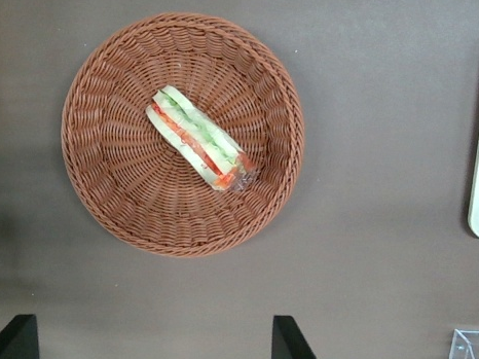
Query: When carrying the round reddish-brown basket at 103,188 past obstacles, does the arm need more clearance than with the sandwich?
Result: Yes.
Query: Which one is the better candidate to be covered up by placing the other over it, the round reddish-brown basket at 103,188 or the sandwich?
Result: The sandwich.
Query: Would the right arm have the shorter reach to the round reddish-brown basket at 103,188, if arms stood at the photo's left and right edges?
Result: No.
